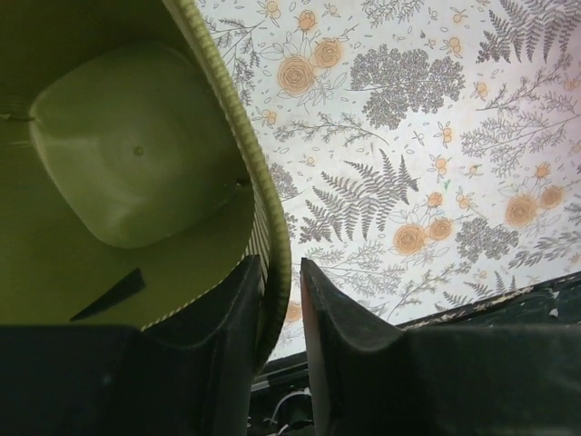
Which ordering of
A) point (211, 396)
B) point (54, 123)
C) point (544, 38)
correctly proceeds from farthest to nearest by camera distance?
point (544, 38)
point (54, 123)
point (211, 396)

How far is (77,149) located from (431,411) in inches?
13.55

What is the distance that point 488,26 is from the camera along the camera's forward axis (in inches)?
15.24

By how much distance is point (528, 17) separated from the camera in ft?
1.273

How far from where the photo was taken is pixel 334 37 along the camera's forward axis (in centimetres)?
37.9

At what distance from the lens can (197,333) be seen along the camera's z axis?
2.83 inches

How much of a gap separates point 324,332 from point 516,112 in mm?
458

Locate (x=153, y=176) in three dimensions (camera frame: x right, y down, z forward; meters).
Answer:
(-0.117, -0.040, 0.322)

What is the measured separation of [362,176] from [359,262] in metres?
0.108

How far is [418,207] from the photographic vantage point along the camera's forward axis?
43.5 cm

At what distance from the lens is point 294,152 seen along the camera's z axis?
406mm

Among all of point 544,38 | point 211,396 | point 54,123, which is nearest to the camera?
point 211,396

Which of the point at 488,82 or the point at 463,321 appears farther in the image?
the point at 463,321

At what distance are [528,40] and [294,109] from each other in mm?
274

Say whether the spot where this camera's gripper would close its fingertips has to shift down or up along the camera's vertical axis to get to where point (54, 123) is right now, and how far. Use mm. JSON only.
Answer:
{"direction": "up", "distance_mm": 100}

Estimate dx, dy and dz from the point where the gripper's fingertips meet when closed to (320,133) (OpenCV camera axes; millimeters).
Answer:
(44, -117, 254)

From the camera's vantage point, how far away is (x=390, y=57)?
0.388m

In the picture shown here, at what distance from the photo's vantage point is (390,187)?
42.5cm

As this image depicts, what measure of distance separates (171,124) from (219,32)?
0.126 m

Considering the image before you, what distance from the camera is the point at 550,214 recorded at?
17.73 inches

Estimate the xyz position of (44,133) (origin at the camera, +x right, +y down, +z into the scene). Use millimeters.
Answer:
(-202, -73, 296)

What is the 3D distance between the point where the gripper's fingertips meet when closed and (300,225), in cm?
28.1

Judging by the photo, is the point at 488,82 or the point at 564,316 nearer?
the point at 488,82

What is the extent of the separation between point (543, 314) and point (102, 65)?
0.607 m

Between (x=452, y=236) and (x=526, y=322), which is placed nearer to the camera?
(x=452, y=236)

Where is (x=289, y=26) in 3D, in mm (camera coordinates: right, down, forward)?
(6, -205, 372)

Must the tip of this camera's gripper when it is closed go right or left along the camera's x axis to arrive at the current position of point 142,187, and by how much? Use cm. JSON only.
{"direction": "left", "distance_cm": 12.5}
